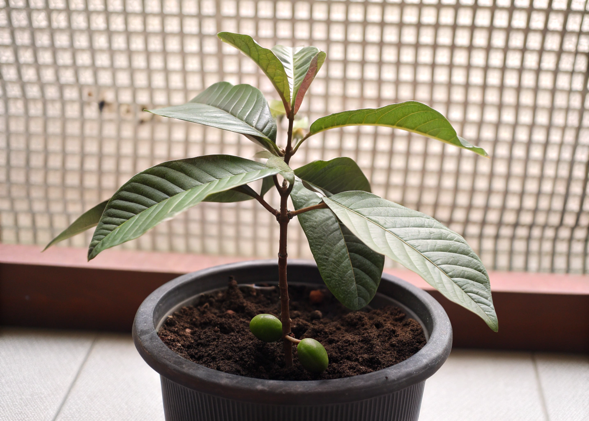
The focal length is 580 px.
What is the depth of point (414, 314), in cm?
48.7
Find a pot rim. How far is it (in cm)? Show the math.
Position in the image: (290, 387)
Endpoints: (135, 344), (446, 358)
Size in the image = sqrt((446 - 135)**2 + (358 - 344)**2) = 311 px
Real size ~ 20.1 cm
Distance = focal length * real size / size in the image = 580 * 20.1 / 311 = 37.5 cm
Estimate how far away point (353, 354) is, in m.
0.437
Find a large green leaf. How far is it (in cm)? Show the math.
Position in the image: (169, 194)
Endpoints: (95, 231), (277, 169)
Size in the image = sqrt((277 - 95)**2 + (231 - 169)**2) = 192 px
Real size ~ 11.7 cm
Distance = focal length * real size / size in the image = 580 * 11.7 / 192 = 35.3 cm
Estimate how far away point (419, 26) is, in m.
0.627
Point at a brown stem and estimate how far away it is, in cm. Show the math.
Position in the image: (283, 281)
Endpoints: (283, 189), (286, 366)
Size in the image = sqrt((286 - 283)**2 + (366 - 189)**2) = 177 px
Real size ~ 12.7 cm
Distance = focal length * real size / size in the image = 580 * 12.7 / 177 = 41.6 cm
